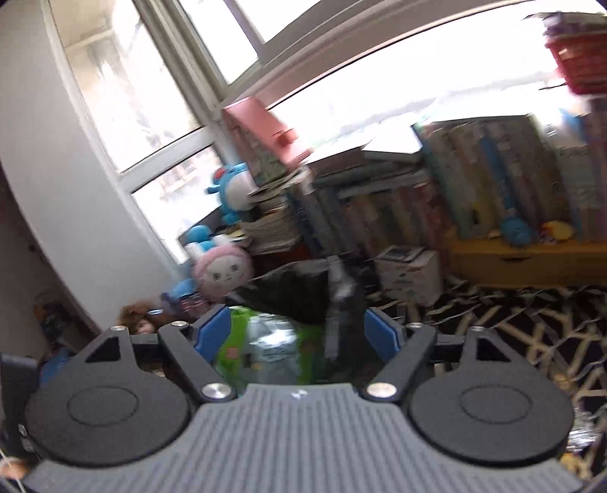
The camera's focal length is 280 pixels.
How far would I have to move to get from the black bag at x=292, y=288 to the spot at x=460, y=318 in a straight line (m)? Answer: ~0.313 m
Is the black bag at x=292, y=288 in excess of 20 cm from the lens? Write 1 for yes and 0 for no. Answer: 1
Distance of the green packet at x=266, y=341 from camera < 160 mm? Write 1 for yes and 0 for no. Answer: 0
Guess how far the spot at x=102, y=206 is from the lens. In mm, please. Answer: ~698 mm
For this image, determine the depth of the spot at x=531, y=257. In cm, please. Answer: ~36.7 cm
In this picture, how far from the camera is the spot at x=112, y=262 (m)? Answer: ~0.719 m
